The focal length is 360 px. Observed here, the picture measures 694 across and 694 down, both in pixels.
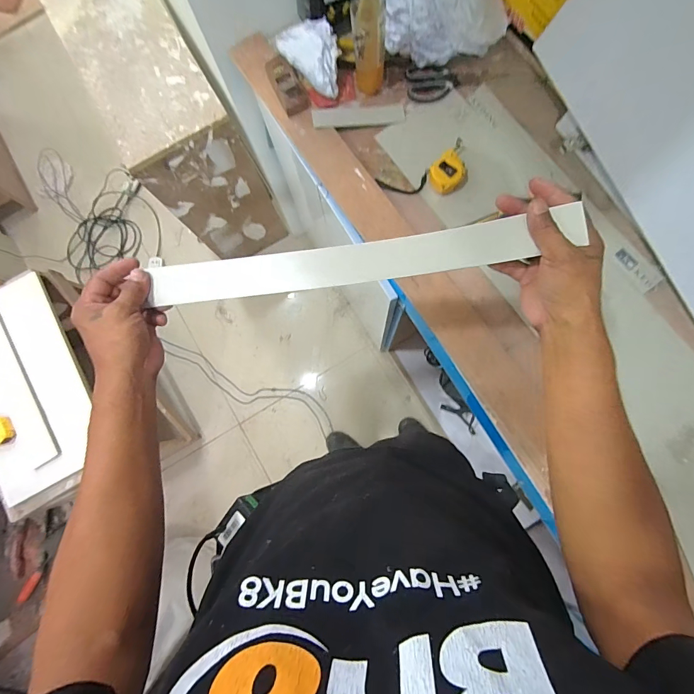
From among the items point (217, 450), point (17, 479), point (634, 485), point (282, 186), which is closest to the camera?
point (634, 485)

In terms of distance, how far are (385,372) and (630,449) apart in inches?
44.71

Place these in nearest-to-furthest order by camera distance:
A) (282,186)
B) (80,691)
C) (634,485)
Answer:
(80,691)
(634,485)
(282,186)

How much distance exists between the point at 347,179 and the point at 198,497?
128.2 cm

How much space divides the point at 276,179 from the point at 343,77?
1.543 feet

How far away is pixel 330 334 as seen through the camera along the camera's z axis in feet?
4.935

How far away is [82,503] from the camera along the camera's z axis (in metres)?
0.347

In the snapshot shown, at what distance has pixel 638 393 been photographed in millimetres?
638

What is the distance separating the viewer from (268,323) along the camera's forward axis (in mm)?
1524

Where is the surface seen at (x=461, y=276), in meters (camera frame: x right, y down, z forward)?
(0.216, -0.132, 0.687)

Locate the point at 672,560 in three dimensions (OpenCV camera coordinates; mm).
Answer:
(267, 175, 298)

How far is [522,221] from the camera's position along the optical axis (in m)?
0.374

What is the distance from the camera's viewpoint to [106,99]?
933mm

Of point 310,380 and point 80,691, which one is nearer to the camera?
point 80,691

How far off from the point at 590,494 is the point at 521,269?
234mm

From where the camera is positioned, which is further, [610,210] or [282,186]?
[282,186]

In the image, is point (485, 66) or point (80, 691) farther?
point (485, 66)

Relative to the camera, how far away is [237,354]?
152.7 cm

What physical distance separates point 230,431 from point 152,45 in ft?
4.029

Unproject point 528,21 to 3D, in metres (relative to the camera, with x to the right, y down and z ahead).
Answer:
(0.338, -0.606, 0.681)

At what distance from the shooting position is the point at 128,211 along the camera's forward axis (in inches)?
63.50

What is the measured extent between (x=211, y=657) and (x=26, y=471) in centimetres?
107.5

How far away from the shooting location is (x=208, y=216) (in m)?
1.212
